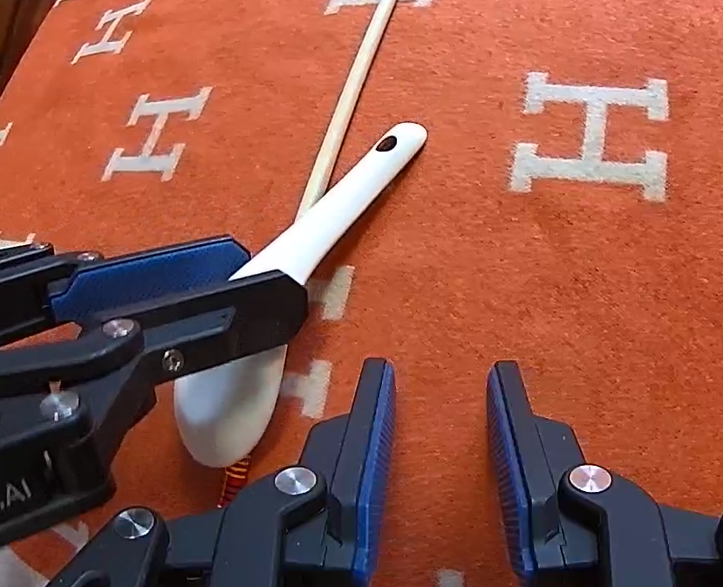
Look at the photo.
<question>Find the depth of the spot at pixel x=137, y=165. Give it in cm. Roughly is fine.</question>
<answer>21 centimetres.</answer>
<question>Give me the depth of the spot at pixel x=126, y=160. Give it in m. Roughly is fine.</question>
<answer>0.21 metres.</answer>
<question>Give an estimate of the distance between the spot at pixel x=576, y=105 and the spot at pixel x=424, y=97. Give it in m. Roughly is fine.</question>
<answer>0.05 metres.</answer>
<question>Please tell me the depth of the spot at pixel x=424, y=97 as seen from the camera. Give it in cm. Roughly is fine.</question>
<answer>17 centimetres.</answer>
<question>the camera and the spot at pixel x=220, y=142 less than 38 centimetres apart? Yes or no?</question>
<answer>Yes.</answer>
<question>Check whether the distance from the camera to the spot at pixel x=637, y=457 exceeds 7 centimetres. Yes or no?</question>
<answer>Yes.</answer>
